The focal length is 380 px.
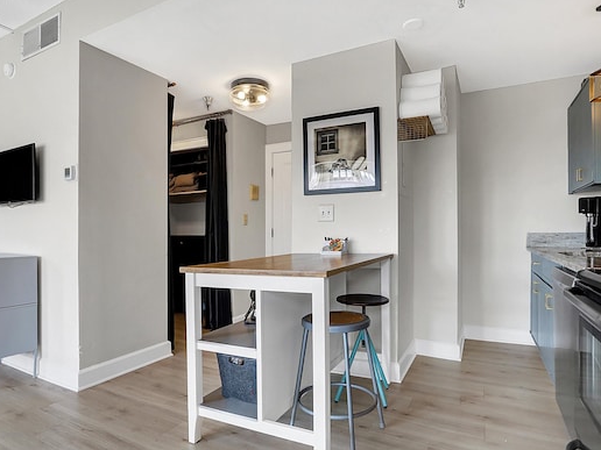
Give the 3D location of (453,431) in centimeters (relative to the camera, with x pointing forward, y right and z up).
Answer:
(194, 78, -106)

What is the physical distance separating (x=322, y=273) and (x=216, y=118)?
3.15m

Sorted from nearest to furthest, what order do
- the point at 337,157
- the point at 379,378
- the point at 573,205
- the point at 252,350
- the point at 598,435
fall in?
the point at 598,435, the point at 252,350, the point at 379,378, the point at 337,157, the point at 573,205

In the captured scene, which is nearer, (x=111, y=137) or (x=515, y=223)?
(x=111, y=137)

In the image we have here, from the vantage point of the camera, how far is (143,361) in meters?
2.87

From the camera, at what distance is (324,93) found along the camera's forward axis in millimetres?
2835

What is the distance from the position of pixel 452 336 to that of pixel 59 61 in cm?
359

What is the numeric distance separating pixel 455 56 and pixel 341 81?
0.89 metres

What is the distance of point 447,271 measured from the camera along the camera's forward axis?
313 centimetres

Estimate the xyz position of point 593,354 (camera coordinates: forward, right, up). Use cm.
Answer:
(132, 99, -44)

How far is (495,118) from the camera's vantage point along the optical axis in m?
3.61

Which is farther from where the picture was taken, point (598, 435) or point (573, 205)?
point (573, 205)

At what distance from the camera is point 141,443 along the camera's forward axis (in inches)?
70.9

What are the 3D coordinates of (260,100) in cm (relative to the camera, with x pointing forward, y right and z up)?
(337, -36, 110)

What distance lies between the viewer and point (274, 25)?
2397mm

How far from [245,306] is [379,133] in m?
2.63

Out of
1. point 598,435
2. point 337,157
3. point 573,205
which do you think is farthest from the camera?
point 573,205

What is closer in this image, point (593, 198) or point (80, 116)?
point (80, 116)

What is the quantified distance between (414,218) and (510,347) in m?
1.45

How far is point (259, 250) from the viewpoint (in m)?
4.51

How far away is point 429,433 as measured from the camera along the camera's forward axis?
6.32 ft

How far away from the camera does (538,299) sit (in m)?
2.92

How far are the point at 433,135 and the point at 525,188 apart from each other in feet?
3.63
